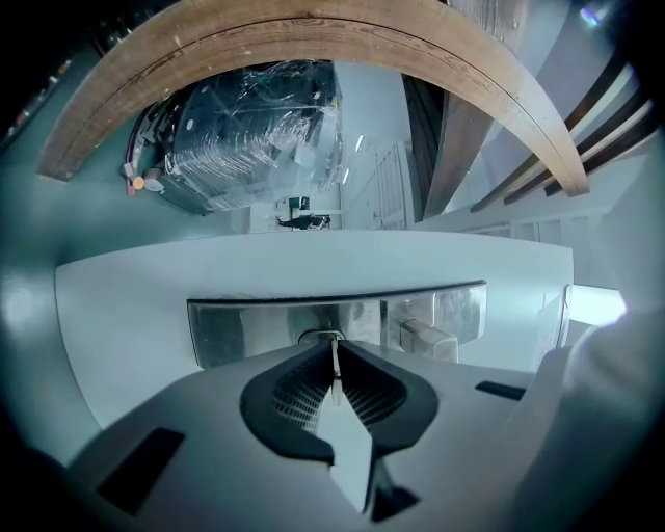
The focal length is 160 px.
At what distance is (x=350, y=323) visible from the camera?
13.6 centimetres

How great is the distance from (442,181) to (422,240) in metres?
1.044

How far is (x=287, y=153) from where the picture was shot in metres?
0.581

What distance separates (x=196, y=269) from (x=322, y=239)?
131 mm

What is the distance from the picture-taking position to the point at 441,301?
151 mm

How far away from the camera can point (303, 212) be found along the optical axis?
411.4cm

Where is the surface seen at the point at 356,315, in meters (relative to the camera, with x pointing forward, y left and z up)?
(0.137, -0.021, -0.044)

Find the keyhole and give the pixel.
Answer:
(324, 336)

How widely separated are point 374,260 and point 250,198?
3.591ft

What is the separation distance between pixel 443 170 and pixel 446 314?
96.8cm

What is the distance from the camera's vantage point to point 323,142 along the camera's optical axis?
0.576 metres

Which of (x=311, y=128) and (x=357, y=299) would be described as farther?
(x=311, y=128)

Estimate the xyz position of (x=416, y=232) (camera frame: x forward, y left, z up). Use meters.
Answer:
(0.158, -0.091, 0.038)

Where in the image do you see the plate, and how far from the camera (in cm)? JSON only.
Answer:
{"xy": [240, 330], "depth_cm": 12.7}

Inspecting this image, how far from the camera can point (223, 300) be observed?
129 mm

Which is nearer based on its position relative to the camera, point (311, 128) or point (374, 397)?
point (374, 397)

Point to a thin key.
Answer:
[336,382]

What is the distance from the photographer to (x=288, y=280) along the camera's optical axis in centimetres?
13.9

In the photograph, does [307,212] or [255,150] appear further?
[307,212]

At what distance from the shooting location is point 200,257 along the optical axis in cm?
13.0
